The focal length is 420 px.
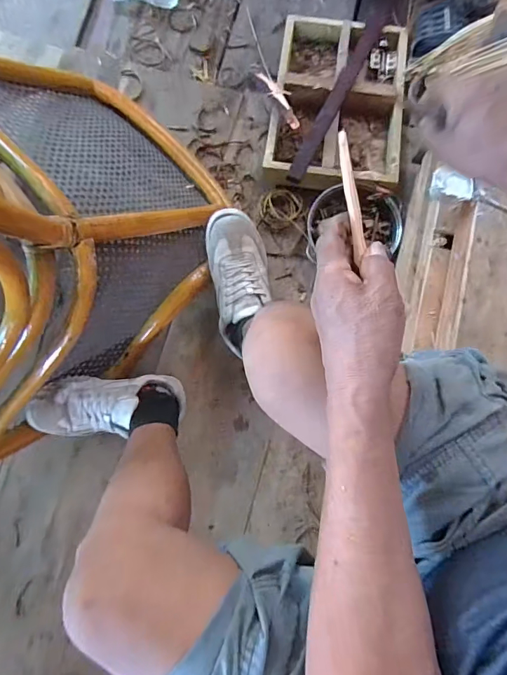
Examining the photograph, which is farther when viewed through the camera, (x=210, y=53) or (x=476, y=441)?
(x=210, y=53)

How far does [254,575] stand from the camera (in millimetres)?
383

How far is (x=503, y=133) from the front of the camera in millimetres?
302

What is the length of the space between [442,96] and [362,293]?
186 mm

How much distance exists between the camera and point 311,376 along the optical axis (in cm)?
32.8

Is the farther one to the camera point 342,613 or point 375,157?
point 375,157

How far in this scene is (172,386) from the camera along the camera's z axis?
28.98 inches

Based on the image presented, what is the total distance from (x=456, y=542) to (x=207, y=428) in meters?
0.538

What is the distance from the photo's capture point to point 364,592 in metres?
0.243

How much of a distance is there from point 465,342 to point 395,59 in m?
0.676

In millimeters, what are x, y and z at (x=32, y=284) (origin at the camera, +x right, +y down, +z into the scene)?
(-244, -59, 472)

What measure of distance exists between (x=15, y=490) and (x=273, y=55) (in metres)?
1.018

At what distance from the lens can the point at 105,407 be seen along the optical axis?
67.7cm

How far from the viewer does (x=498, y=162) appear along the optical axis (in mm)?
309

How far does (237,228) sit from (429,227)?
294 millimetres

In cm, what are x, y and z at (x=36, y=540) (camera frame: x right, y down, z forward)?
(-39.1, 36.8, 78.1)

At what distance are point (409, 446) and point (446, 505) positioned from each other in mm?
52

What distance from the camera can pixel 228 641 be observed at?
0.344m

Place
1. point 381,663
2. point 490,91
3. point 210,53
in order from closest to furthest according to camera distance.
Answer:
point 381,663 < point 490,91 < point 210,53

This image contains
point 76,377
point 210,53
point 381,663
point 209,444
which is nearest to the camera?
point 381,663

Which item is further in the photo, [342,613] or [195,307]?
[195,307]

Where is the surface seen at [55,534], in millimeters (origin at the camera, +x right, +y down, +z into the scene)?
(-359, 358, 782)

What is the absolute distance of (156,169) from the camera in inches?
29.95
